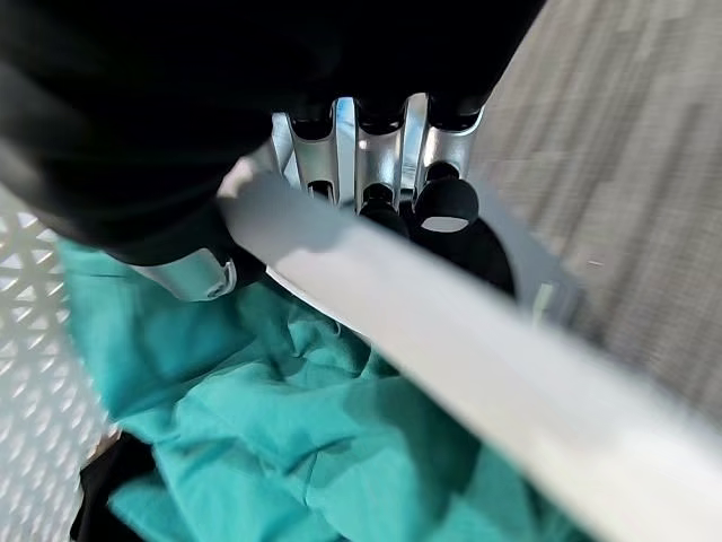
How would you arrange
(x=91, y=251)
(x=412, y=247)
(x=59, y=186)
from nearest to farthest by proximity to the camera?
(x=59, y=186), (x=412, y=247), (x=91, y=251)

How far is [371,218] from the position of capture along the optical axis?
0.377ft

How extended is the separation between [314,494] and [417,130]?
0.150m

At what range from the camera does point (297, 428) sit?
0.428 ft

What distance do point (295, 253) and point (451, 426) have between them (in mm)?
72

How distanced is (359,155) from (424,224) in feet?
0.104

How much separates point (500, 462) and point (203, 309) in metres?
0.119

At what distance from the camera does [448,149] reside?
112 millimetres

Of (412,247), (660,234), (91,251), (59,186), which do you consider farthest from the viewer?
(660,234)

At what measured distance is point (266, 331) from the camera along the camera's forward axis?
0.163 meters

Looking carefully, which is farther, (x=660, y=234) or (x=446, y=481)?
(x=660, y=234)

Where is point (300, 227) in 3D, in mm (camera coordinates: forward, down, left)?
(91, -15, 11)

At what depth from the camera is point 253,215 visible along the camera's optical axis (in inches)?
3.75

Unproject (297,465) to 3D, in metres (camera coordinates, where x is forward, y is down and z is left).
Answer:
(0.128, 0.064, 0.017)

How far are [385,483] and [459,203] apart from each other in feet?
0.308

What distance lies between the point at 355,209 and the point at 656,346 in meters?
0.752

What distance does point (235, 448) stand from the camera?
13.4cm

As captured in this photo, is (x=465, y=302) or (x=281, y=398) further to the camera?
(x=281, y=398)

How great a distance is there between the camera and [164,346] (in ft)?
0.458

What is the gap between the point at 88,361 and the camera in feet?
0.446

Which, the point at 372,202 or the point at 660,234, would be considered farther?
the point at 660,234

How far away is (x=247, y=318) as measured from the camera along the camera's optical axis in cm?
16.2

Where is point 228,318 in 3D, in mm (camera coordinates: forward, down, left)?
(162, 14, 52)
